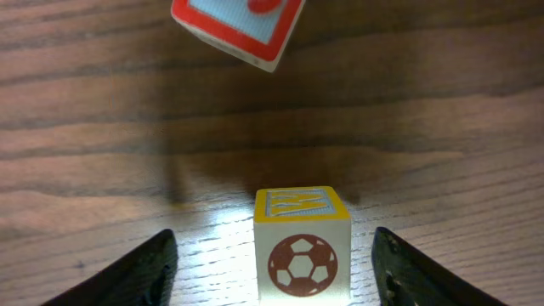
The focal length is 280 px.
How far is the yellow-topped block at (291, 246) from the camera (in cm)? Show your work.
True span ≈ 2.9 cm
Endpoints: (255, 246), (350, 246)
Span in pixels = 350 − 255 = 95 px
Distance from the camera = focal length × true span / span in pixels = 280 × 2.9 / 95 = 8.5 cm
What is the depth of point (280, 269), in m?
0.084
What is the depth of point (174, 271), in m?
0.104
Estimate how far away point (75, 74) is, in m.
0.102
